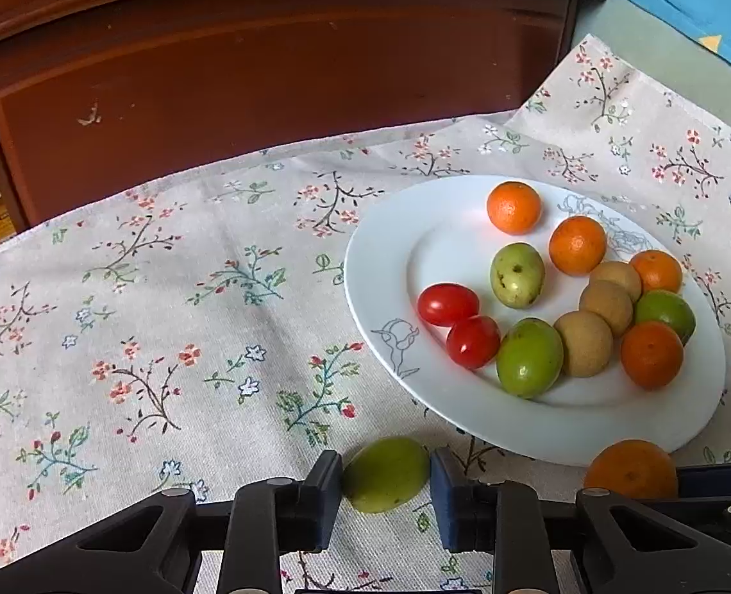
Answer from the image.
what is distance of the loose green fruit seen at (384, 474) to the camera Around 0.149 m.
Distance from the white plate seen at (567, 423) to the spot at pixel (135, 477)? Around 0.171 m.
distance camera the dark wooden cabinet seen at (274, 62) Around 0.278 m.
